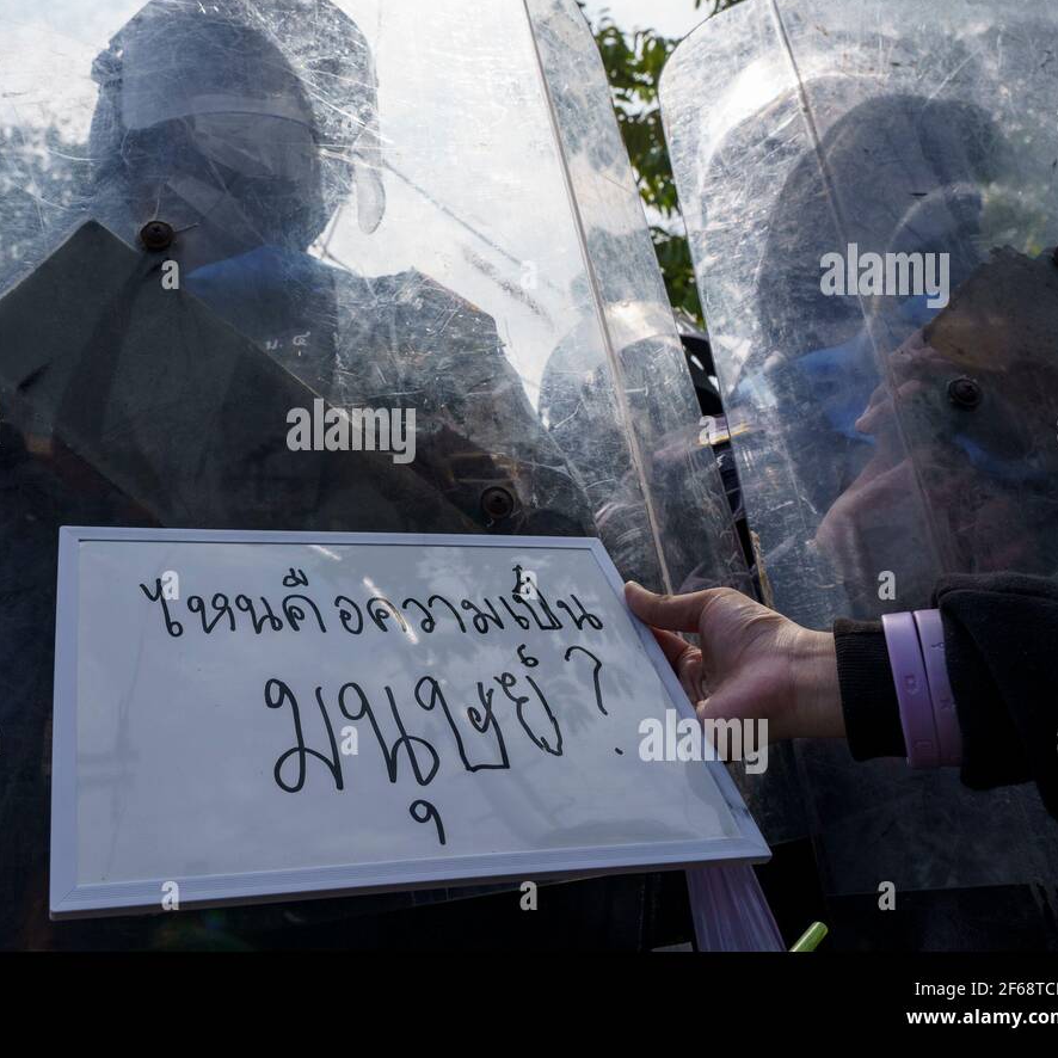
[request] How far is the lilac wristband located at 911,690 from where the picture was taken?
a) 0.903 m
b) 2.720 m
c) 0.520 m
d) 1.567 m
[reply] a
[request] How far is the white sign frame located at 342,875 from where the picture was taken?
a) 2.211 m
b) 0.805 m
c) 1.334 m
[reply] b
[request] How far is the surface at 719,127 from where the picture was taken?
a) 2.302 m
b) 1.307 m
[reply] b
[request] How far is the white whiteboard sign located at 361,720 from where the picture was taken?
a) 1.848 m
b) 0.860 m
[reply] b
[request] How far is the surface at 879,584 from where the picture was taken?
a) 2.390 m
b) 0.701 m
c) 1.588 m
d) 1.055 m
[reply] d
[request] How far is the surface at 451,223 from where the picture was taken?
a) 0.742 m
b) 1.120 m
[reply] b
